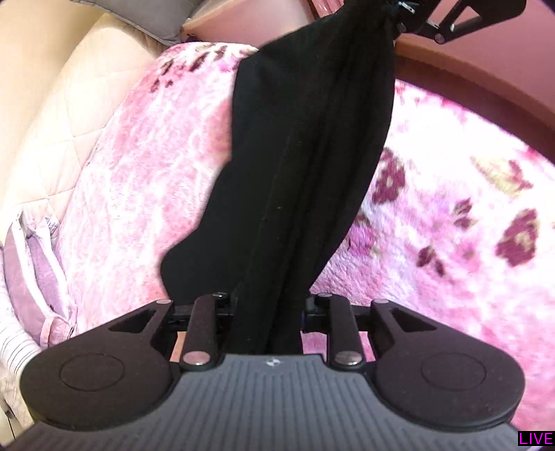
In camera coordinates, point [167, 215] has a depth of 370mm.
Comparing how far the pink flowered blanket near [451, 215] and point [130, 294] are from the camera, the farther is point [130, 294].
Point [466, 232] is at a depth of 190mm.
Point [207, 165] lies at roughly 351mm from the camera.
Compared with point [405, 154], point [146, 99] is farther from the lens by 305mm.
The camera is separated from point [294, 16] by 597mm.
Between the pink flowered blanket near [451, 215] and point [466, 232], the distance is 22mm.
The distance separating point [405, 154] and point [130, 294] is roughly 446mm.
